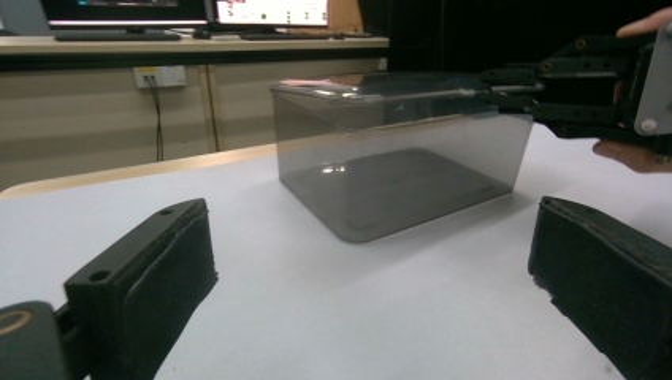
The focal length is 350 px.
**Question:** Is the distance from the camera to the grey box at (397, 170) smaller than the distance from the camera to point (519, 38)?
1: Yes
2: No
**Answer:** 1

**Question:** Seen from the camera, which is farther off, point (241, 336) or point (435, 276)?
1: point (241, 336)
2: point (435, 276)
**Answer:** 2

**Question:** Point (435, 276) and the grey box at (397, 170): distance?
1: 85mm
2: 161mm
**Answer:** 1

**Question:** Distance of point (248, 149) from the lens?
1: 309mm
2: 534mm
3: 179mm
4: 923mm
**Answer:** 2

**Question:** How far is it from point (53, 198) over to point (519, 38)?
1: 5584mm
2: 10691mm
3: 1523mm
4: 2917mm
**Answer:** 3

**Question:** For point (53, 198) and point (267, 83), whose distance to the camera is larger?
1: point (53, 198)
2: point (267, 83)
**Answer:** 2

**Question:** How far off is point (354, 279) from whoever took this picture?
1: 250mm
2: 159mm
3: 392mm
4: 101mm
**Answer:** 1

